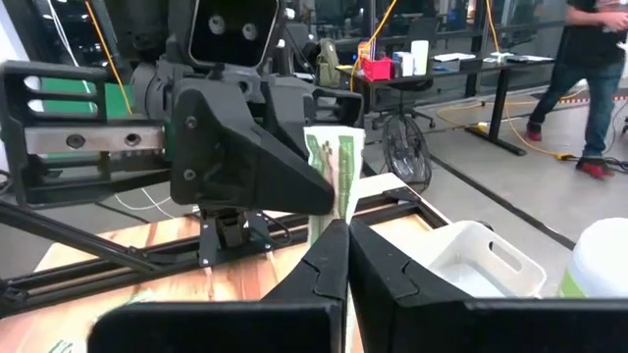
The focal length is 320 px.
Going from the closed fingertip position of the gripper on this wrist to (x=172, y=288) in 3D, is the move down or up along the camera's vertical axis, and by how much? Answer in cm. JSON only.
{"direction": "down", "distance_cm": 16.4}

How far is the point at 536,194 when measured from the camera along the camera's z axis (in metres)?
2.21

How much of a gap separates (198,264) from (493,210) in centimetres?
203.2

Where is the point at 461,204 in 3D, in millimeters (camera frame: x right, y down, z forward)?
(958, 192, 2145)

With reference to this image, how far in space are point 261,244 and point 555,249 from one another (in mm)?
1830

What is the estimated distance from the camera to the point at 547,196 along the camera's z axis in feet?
7.13

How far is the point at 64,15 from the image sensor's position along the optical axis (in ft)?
9.08

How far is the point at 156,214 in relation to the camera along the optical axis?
86.42 inches

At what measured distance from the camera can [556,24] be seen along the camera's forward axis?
156.68 inches

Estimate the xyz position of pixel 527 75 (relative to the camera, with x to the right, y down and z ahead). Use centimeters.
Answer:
(278.6, -136.1, 423.0)

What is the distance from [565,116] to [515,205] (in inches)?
84.10

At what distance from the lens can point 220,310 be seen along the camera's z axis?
0.04 m

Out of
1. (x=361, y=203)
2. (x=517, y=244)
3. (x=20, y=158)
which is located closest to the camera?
(x=20, y=158)

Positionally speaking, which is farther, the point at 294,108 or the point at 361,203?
the point at 361,203

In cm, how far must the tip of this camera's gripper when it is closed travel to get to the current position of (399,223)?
54.3

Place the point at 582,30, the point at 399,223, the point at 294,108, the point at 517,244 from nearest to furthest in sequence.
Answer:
1. the point at 294,108
2. the point at 399,223
3. the point at 517,244
4. the point at 582,30

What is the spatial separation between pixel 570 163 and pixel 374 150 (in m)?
1.59

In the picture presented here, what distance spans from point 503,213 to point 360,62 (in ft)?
4.72

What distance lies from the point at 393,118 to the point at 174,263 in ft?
7.11

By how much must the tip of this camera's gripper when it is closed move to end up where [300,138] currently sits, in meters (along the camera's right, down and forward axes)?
(-0.020, -0.036, 0.044)

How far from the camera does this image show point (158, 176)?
158 mm

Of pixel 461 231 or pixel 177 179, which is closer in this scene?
pixel 177 179

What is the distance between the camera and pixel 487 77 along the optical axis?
12.769 feet

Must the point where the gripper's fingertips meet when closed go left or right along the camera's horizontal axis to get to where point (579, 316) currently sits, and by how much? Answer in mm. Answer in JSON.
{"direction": "right", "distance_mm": 18}

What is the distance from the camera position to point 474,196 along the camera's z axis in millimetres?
2223

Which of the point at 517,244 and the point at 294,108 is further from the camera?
the point at 517,244

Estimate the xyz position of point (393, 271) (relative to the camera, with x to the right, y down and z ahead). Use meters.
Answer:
(0.016, 0.020, 0.068)
